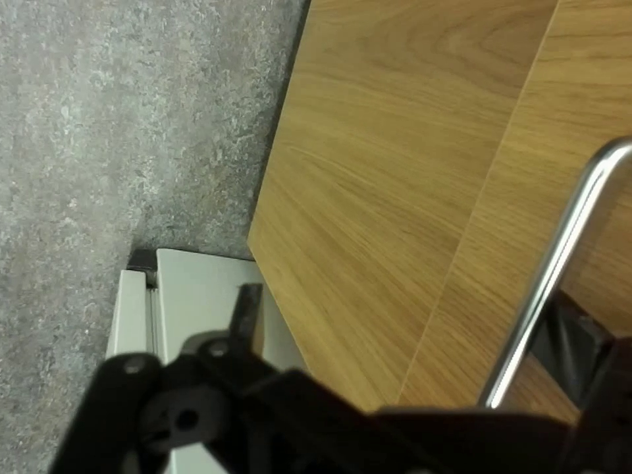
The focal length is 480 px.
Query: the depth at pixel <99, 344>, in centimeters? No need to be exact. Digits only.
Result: 94
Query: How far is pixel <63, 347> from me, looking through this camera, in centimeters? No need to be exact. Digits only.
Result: 93
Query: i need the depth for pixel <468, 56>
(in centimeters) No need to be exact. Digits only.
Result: 34
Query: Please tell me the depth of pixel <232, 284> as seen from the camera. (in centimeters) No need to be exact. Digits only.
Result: 83
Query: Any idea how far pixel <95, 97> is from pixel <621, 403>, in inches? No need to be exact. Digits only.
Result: 34
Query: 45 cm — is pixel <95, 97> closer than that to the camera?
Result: Nope
